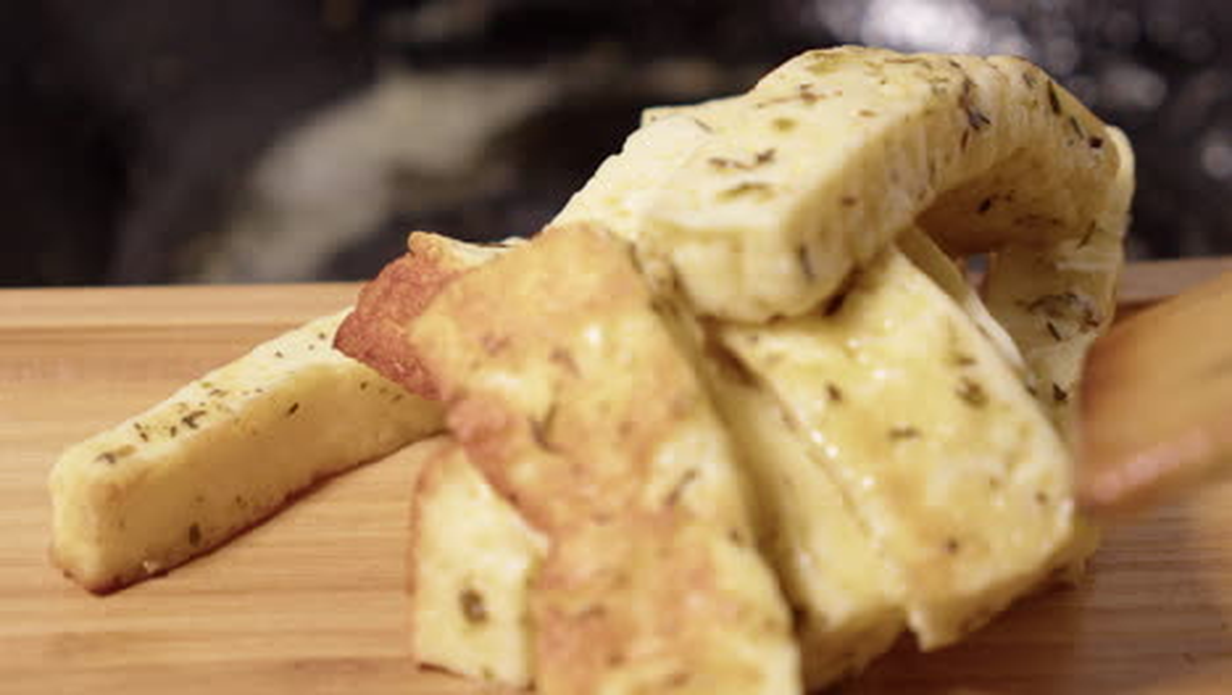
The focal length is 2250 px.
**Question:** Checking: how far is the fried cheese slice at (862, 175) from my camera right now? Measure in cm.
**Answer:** 25.6

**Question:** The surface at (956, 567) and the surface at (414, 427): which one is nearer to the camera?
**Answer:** surface at (956, 567)

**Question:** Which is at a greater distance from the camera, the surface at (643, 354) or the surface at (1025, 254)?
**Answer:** surface at (1025, 254)

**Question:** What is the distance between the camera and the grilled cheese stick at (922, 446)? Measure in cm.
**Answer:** 24.8

